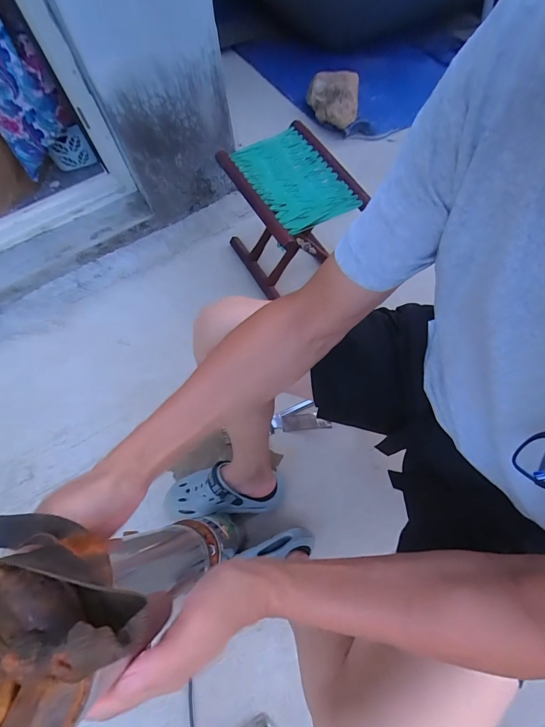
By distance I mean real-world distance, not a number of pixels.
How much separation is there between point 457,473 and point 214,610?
319 mm

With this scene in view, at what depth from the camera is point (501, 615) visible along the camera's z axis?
0.255 m

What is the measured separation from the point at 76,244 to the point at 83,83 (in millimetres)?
386

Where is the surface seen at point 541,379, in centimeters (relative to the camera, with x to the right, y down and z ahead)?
(19.5, 1.2, 24.8)

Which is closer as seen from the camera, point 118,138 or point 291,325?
point 291,325

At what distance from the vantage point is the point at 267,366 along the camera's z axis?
348 mm

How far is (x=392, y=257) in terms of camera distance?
261mm

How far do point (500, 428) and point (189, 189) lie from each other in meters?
1.019

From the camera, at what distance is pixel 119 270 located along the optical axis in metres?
1.023

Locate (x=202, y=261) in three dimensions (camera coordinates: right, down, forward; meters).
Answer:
(-0.228, -0.332, 1.119)

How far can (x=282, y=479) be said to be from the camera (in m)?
0.827

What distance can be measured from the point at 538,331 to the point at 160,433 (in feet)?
1.035

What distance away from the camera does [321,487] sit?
827 mm

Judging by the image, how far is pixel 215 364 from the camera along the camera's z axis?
0.347 m

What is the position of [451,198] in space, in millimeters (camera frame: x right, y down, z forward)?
(119, -110, 228)

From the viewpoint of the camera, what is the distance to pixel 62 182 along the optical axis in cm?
102.1

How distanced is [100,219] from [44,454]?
67.0 centimetres

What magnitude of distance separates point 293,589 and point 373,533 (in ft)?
1.924

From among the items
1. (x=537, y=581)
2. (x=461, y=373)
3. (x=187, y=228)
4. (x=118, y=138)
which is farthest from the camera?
(x=187, y=228)

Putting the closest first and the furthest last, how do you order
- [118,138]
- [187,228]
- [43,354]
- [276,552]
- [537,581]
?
[537,581] → [276,552] → [118,138] → [43,354] → [187,228]

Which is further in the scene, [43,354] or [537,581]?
[43,354]

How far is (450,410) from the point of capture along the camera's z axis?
376 mm

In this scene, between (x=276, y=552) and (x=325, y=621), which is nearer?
(x=325, y=621)
